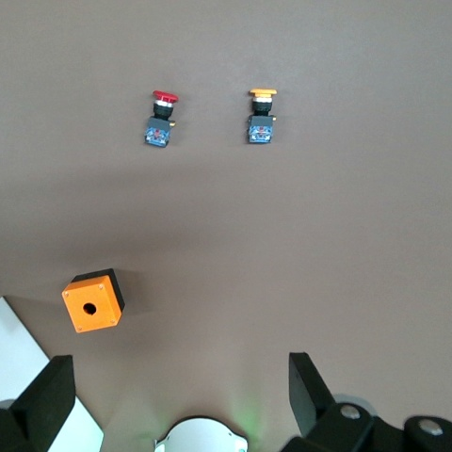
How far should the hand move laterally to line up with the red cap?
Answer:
3.9 cm left to line up with the red cap.
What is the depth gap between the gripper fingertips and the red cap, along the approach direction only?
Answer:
About 39.1 cm.
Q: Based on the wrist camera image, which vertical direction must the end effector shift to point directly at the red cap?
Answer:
It's up.
